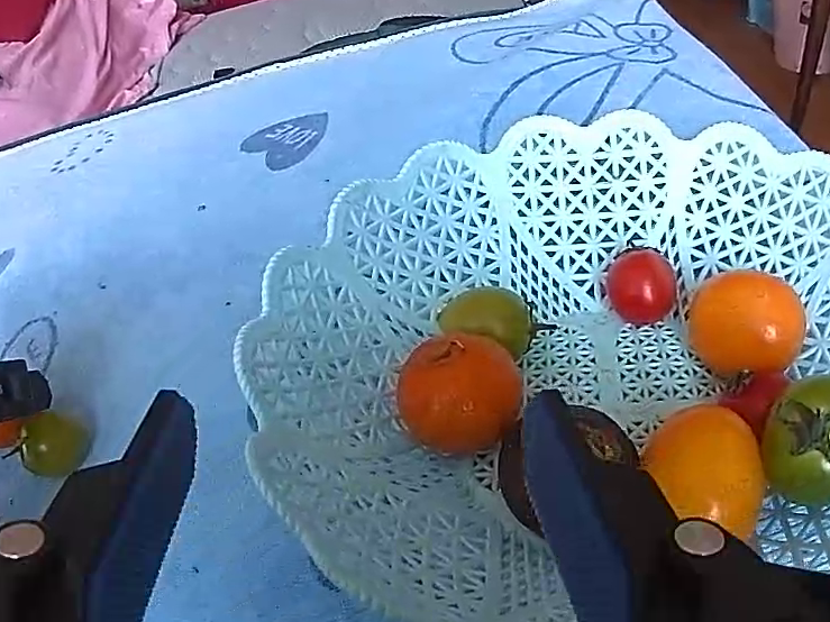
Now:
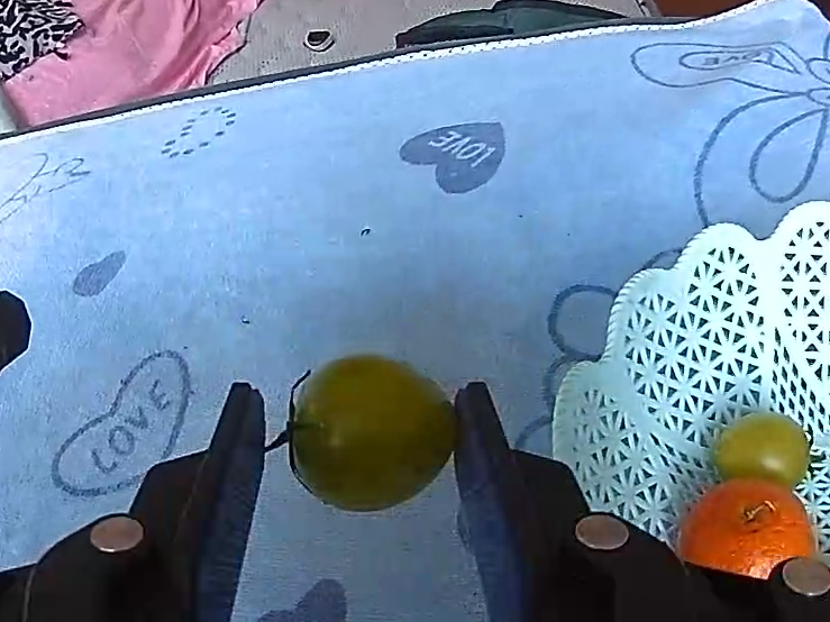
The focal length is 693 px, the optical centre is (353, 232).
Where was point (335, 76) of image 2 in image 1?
[200, 94]
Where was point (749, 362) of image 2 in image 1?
[485, 256]
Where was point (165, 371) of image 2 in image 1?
[39, 331]
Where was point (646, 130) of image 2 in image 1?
[448, 101]
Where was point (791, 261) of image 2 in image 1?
[518, 168]
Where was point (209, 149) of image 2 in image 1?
[89, 164]
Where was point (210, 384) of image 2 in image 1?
[70, 336]
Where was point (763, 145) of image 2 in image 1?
[551, 98]
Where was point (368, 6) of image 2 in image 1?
[272, 40]
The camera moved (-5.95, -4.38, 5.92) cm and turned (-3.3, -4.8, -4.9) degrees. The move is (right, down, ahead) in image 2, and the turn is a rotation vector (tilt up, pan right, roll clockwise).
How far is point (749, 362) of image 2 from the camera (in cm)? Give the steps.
In image 1: (485, 256)
Lens distortion: too large to triangulate
Estimated depth ≈ 20.0 cm
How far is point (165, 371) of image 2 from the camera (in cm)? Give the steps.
In image 1: (39, 331)
Lens distortion: too large to triangulate
Estimated depth ≈ 30.8 cm
